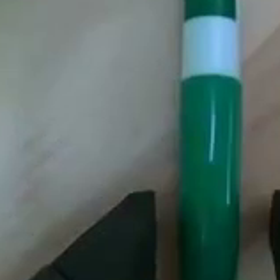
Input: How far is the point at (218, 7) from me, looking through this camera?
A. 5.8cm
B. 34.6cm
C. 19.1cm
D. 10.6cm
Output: D.
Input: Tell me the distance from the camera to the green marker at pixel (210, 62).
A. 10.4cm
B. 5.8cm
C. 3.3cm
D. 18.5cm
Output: A.
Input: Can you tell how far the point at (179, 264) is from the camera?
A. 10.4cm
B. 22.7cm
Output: A.
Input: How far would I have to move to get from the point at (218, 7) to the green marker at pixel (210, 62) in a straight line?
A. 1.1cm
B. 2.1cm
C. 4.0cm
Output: A.
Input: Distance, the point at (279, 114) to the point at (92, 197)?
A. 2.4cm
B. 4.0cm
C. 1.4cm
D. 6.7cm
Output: B.
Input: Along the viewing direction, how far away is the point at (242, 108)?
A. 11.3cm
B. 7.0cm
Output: A.
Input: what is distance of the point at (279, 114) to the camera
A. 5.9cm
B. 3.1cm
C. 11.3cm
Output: C.
